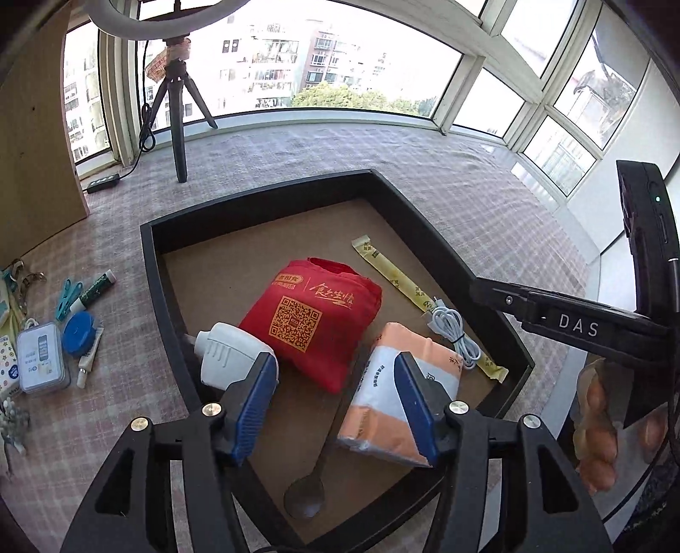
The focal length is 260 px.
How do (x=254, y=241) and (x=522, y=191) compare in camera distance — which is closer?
(x=254, y=241)

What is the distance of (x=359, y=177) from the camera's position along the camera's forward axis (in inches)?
13.72

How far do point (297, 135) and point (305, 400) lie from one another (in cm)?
47.9

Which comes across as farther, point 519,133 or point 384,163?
point 519,133

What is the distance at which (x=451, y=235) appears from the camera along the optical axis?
401 millimetres

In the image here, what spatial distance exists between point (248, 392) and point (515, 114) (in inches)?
62.10

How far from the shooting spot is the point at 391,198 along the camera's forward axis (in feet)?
1.128

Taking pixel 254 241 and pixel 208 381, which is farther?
pixel 254 241

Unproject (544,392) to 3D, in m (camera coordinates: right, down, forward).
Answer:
(0.319, 0.158, 0.282)

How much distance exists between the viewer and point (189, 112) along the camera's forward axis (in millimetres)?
359

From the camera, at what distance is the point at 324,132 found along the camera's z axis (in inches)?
19.52

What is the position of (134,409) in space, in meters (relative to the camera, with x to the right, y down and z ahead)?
(-0.184, 0.110, 0.166)

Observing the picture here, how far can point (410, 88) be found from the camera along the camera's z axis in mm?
572

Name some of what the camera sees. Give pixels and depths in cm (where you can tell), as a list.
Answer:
- ring light tripod (179, 128)
- spoon (304, 498): 16.7 cm
- blue round case (79, 334)
- marker (96, 289)
- coiled white cable (455, 332)
- blue clip (68, 298)

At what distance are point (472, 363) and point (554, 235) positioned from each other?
67.9 centimetres

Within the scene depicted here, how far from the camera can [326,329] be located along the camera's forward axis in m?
0.210

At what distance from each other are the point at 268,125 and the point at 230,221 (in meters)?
0.319

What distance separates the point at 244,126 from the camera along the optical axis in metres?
0.429
